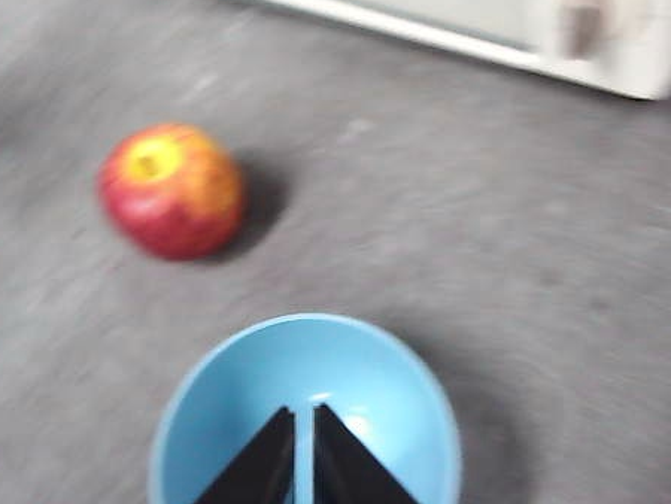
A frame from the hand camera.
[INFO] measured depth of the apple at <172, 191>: 335 millimeters.
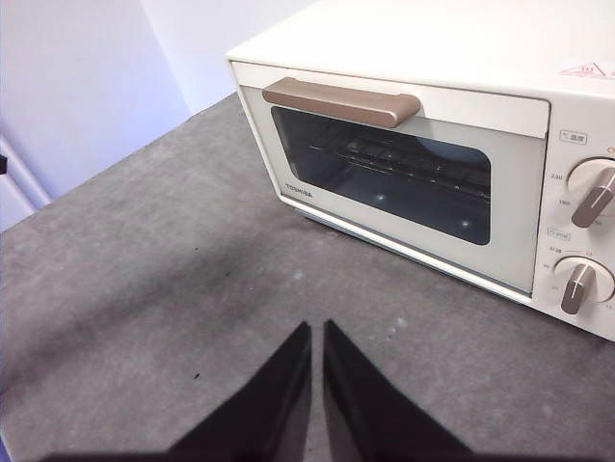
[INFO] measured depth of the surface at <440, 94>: 268 millimeters.
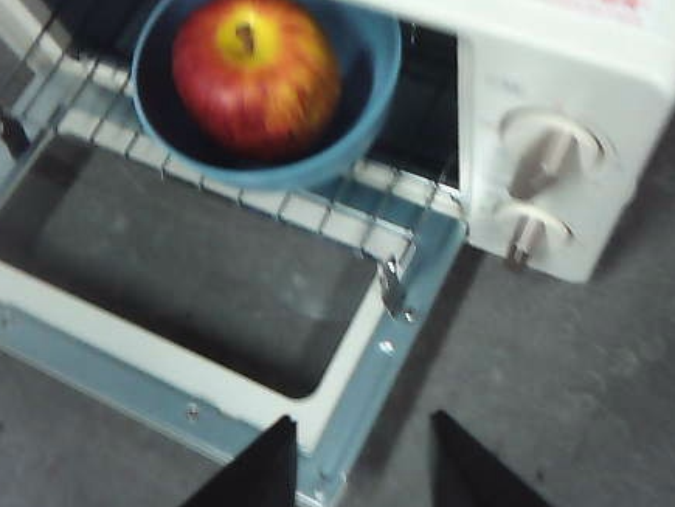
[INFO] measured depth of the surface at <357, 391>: 319 millimeters.
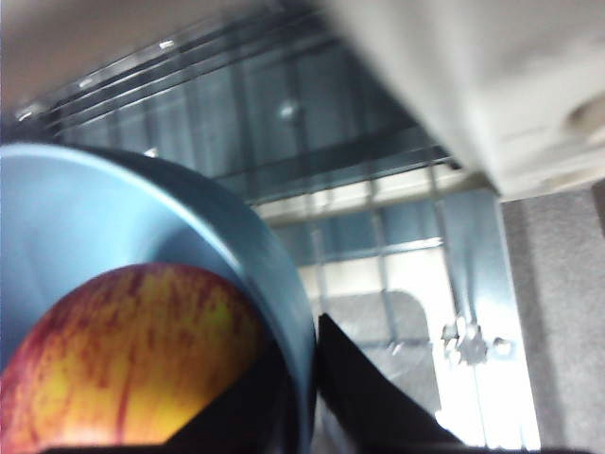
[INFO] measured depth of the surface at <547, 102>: 82 millimeters.
